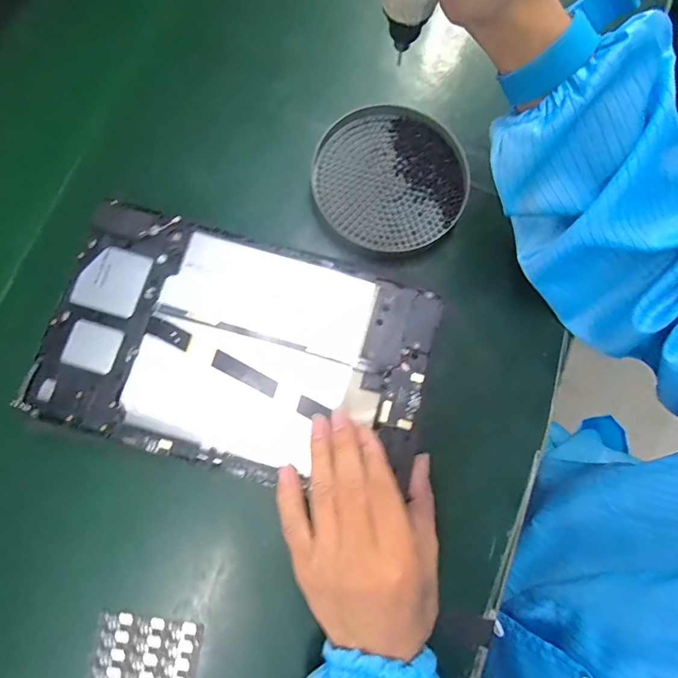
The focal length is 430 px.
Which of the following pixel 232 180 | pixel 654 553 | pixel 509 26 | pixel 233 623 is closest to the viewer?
pixel 509 26

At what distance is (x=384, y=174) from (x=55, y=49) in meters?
0.289

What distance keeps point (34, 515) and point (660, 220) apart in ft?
2.036

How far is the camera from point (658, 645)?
19.6 cm

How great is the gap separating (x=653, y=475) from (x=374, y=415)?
164mm

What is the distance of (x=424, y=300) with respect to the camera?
28.7 centimetres

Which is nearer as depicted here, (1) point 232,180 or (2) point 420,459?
(2) point 420,459

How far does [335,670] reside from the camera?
0.775 ft

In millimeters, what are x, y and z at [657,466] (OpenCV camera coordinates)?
(182, 73, 246)

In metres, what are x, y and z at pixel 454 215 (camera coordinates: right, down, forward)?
(0.085, -0.091, 0.317)

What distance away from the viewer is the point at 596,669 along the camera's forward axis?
217mm

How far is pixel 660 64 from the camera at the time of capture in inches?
8.54

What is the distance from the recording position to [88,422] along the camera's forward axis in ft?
0.858

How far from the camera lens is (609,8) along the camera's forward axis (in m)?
0.222

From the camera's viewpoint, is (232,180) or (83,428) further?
(232,180)

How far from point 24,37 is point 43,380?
0.287m

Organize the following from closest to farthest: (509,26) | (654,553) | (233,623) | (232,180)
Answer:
(509,26), (654,553), (232,180), (233,623)

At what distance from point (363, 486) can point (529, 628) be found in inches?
5.96

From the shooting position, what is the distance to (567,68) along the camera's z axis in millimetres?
218

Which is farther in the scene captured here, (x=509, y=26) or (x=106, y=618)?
(x=106, y=618)

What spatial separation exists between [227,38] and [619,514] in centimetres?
46.6

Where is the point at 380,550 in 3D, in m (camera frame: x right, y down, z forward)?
(0.022, 0.111, 0.225)

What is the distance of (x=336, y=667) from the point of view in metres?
0.237
